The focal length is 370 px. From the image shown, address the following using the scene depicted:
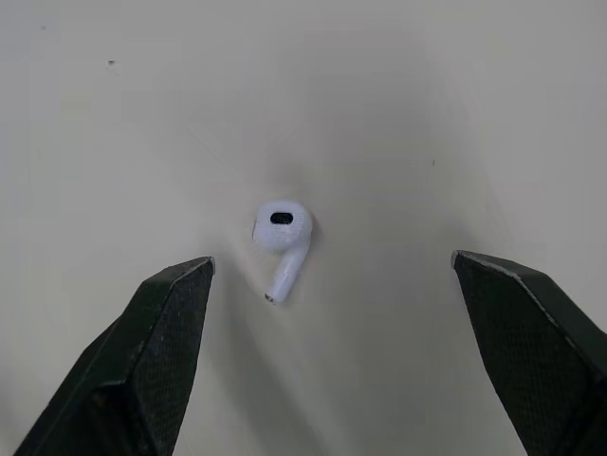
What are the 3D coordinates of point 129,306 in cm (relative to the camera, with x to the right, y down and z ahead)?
(-3.3, 1.4, 6.9)

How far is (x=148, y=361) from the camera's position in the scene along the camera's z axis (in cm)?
6.2

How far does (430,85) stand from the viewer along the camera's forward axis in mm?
126

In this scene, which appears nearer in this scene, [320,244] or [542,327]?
[542,327]

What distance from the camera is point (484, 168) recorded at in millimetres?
129

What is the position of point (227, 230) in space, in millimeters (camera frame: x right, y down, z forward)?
(-26, 0, 123)

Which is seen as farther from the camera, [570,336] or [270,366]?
[270,366]

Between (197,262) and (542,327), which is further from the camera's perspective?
(197,262)

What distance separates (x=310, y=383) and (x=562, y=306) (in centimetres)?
8.7

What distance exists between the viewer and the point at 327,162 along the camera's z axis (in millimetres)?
124

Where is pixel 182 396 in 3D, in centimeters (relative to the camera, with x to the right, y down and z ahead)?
(-2.6, 3.5, 7.7)

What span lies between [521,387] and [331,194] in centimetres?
7.5

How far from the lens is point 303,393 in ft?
0.426

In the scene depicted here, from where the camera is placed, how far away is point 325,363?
129 millimetres

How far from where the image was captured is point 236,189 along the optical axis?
0.122 metres

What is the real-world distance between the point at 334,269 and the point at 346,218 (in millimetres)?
18

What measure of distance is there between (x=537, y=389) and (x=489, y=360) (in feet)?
0.055

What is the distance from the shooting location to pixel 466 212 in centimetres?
12.8

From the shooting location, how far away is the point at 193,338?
0.087 meters

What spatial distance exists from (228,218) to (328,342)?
54 mm

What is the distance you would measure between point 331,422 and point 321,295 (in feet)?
0.150
